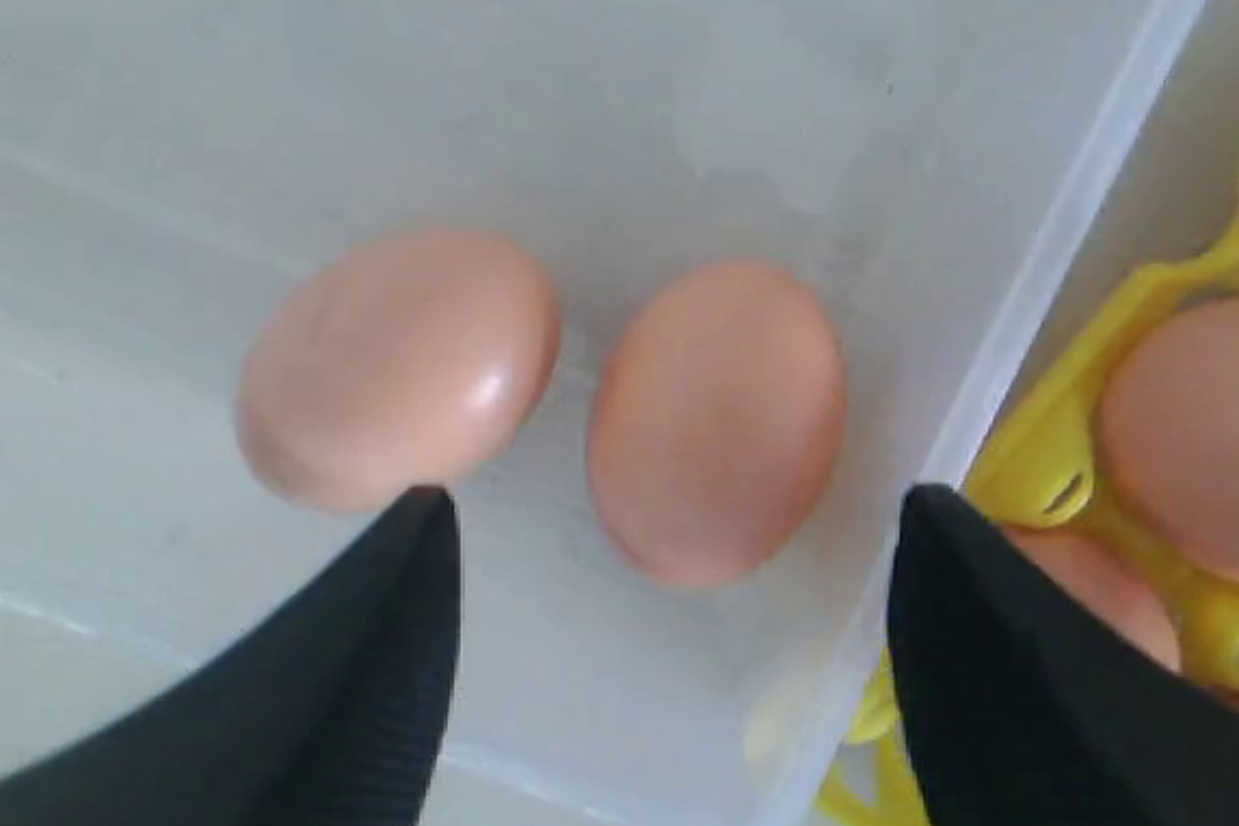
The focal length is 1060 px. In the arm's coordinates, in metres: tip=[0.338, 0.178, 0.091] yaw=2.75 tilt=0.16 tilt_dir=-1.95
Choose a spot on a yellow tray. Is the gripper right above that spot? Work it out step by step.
Yellow tray: pixel (1032, 478)
Going straight down, the gripper lands at: (678, 427)
Offset right in the picture ≈ 0.057 m
Offset up in the picture ≈ -0.009 m
Picture right, in the arm's axes = (cos(yaw), sin(yaw)) = (cos(2.75), sin(2.75)) = (-0.924, 0.382)
Picture up, in the arm's axes = (-sin(yaw), cos(yaw)) = (-0.382, -0.924)
Move = offset right × picture right + offset up × picture up = 0.057 × (-0.924, 0.382) + (-0.009) × (-0.382, -0.924) = (-0.049, 0.030) m
Goal = tip + move = (0.338, 0.178) + (-0.049, 0.030) = (0.289, 0.208) m
Length of the move = √((-0.049)² + 0.030²) = 0.057 m
Lined up (within 0.02 m)? 0.057 ≥ 0.02, so no
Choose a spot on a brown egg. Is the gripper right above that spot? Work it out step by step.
Brown egg: pixel (716, 429)
Going straight down, the gripper lands at: (678, 427)
Offset right in the picture ≈ 0.007 m
Offset up in the picture ≈ 0.000 m
Picture right, in the arm's axes = (cos(yaw), sin(yaw)) = (cos(2.75), sin(2.75)) = (-0.924, 0.382)
Picture up, in the arm's axes = (-sin(yaw), cos(yaw)) = (-0.382, -0.924)
Move = offset right × picture right + offset up × picture up = 0.007 × (-0.924, 0.382) + 0.000 × (-0.382, -0.924) = (-0.006, 0.003) m
Goal = tip + move = (0.338, 0.178) + (-0.006, 0.003) = (0.332, 0.181) m
Length of the move = √((-0.006)² + 0.003²) = 0.007 m
Lined up (within 0.02 m)? 0.007 < 0.02, so yes
